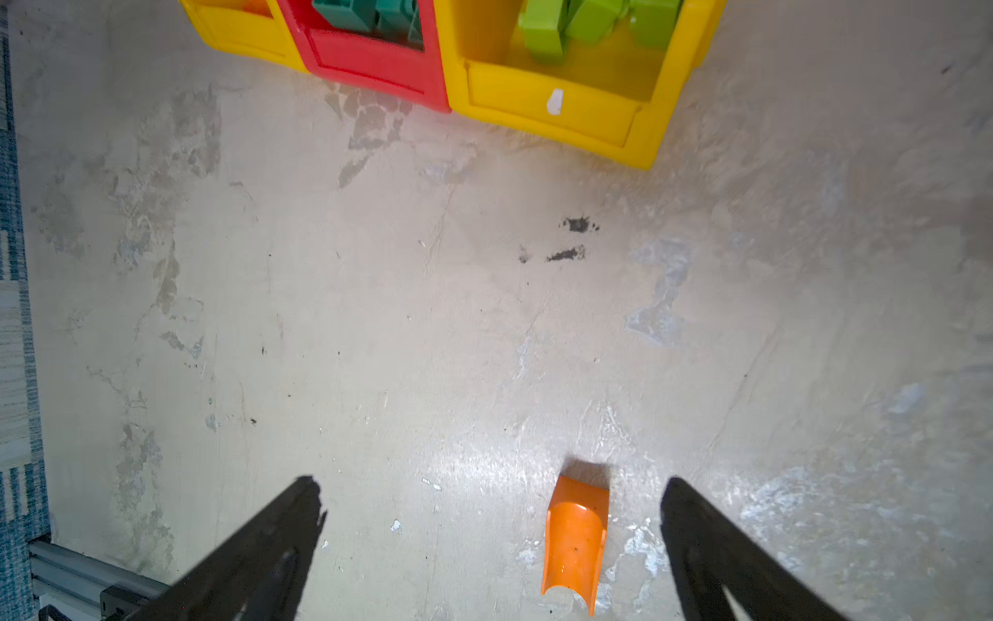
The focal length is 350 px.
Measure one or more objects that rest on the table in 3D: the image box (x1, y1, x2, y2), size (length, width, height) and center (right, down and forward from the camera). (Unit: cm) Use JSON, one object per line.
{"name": "orange plastic block", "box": [541, 476, 609, 616], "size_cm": [6.7, 3.1, 2.9], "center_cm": [4.7, 12.9, 21.1]}

